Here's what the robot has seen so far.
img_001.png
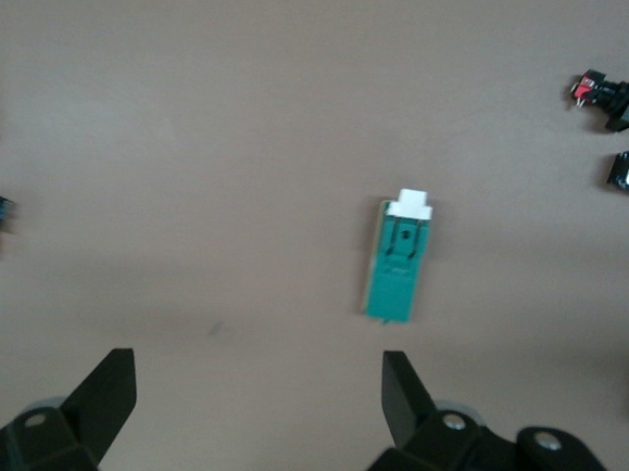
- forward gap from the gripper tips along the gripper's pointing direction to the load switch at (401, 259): 255 mm
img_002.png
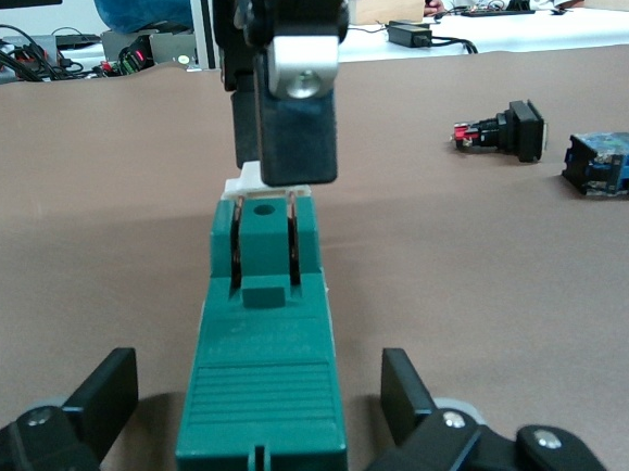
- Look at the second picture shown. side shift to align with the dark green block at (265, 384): right 5 mm
